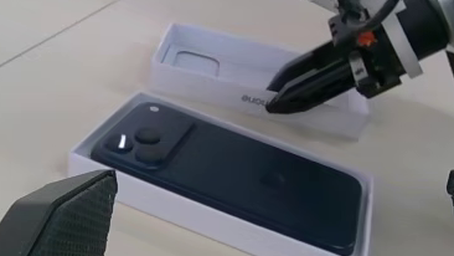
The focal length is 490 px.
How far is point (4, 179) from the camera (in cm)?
26.0
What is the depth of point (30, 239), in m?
0.069
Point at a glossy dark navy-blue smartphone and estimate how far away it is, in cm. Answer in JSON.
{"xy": [196, 159], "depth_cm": 28.9}
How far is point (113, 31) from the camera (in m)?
0.446
